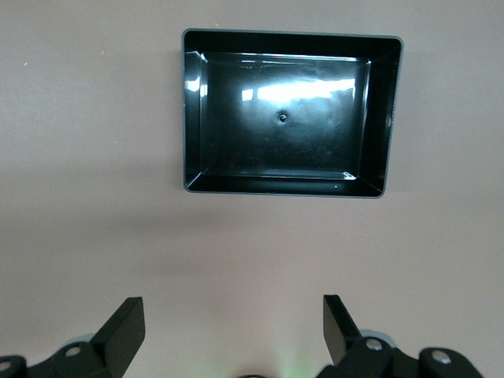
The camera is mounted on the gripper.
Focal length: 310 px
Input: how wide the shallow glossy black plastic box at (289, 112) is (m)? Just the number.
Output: 0.335
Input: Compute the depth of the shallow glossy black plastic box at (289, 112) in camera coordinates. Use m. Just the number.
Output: 0.558
